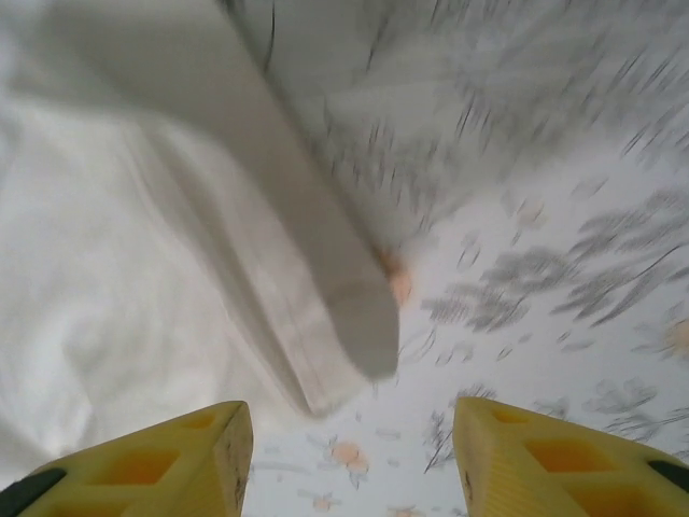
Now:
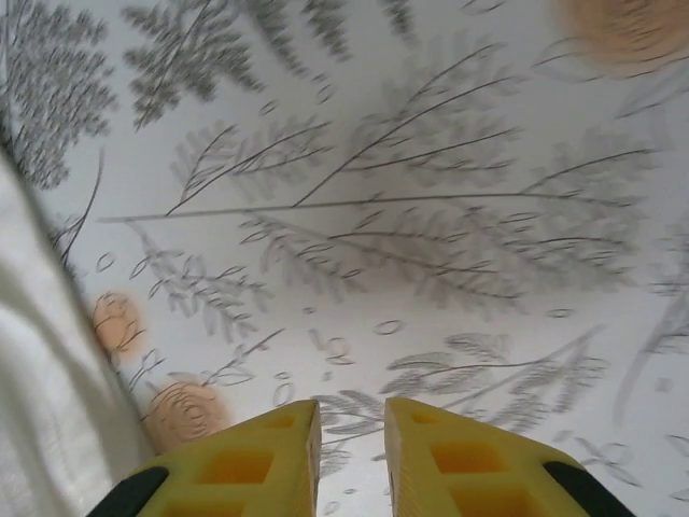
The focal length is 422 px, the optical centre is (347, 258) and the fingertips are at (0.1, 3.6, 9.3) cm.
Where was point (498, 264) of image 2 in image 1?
out of view
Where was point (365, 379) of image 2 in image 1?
[555, 240]
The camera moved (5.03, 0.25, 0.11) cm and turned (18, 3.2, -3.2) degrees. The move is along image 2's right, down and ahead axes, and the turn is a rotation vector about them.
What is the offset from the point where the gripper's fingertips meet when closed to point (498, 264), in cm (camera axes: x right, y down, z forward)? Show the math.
Match in image 1: out of view, so can't triangulate
Estimated depth ~ 11.5 cm
Right of the camera = (x - centre x) * depth / focal length = (498 - 347) * 11.5 / 422 = 4.1 cm
Down from the camera = (y - centre y) * depth / focal length = (264 - 258) * 11.5 / 422 = 0.2 cm
From the fingertips = (right, down, depth) - fingertips = (4.1, 0.2, 11.5) - (0.1, 3.6, 9.3) = (4.0, -3.4, 2.2) cm
Between the fingers? no
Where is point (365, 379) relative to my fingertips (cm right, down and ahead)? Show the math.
Match in image 1: (555, 240)
Lens distortion: small
Corrected for the turn = (555, 240) rotated by (-18, -3.2, 3.2) degrees = (531, 386)
Shift in x = 531 - 365 = 166 px
Pixels from centre = 531 - 347 = 184 px
Depth = (focal length * move right - pixels from centre * move ahead) / shift = (422 * 5.03 - 184 * 0.11) / 166 = (2122.66 - 20.24) / 166 = 2102.42 / 166 = 12.7 cm
Right of the camera = (x - centre x) * depth / focal length = (365 - 347) * 12.7 / 422 = 0.5 cm
Down from the camera = (y - centre y) * depth / focal length = (379 - 258) * 12.7 / 422 = 3.6 cm
From the fingertips = (right, down, depth) - fingertips = (0.5, 3.6, 12.7) - (0.1, 3.6, 9.3) = (0.4, 0.0, 3.4) cm
Between the fingers? no
